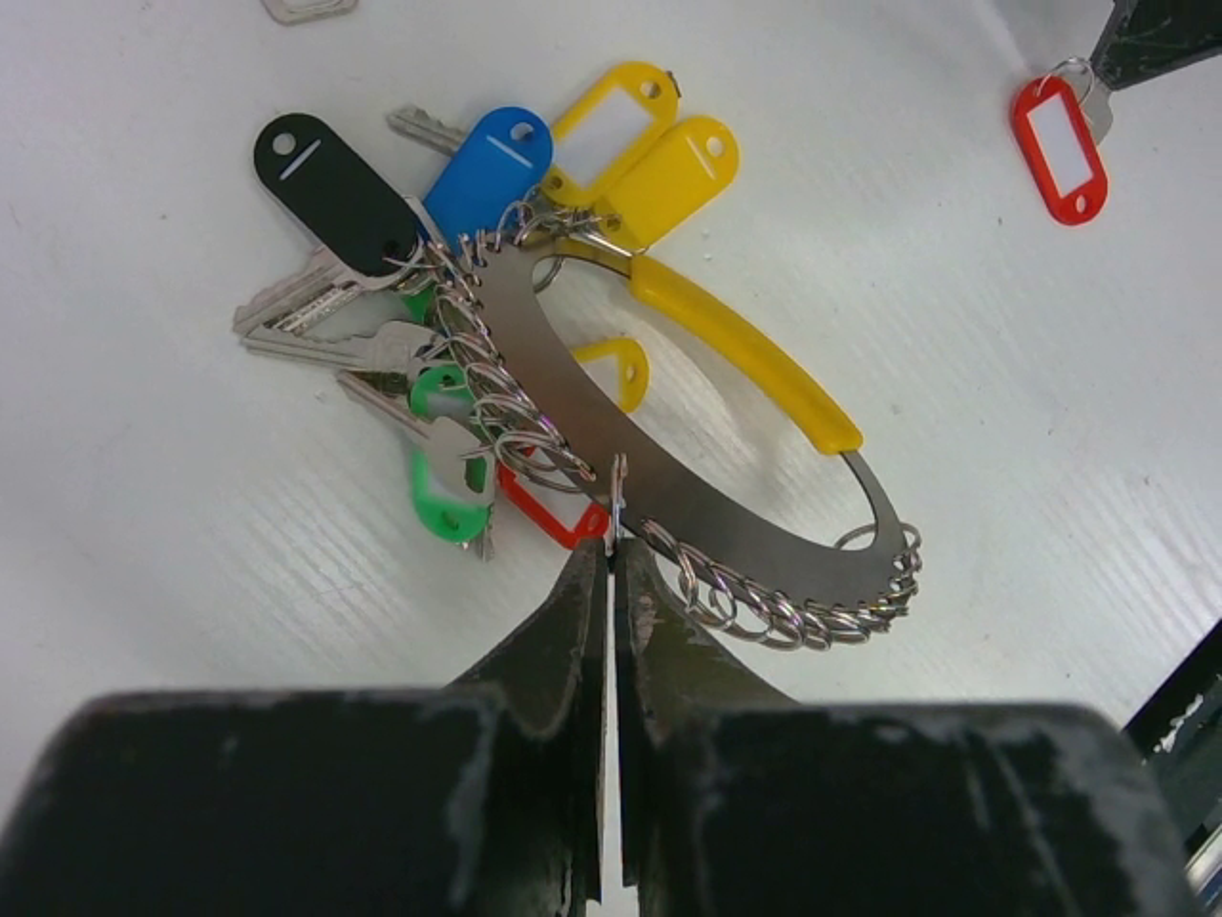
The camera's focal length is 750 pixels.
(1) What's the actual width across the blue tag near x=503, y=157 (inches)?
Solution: 0.7 in
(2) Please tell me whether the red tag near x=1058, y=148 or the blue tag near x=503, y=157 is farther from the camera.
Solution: the red tag
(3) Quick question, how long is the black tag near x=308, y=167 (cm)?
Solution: 4.7 cm
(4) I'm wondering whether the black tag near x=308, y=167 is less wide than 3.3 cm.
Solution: yes
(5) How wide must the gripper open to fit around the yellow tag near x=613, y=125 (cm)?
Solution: 2.2 cm
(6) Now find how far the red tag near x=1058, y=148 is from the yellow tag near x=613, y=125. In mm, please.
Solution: 148 mm
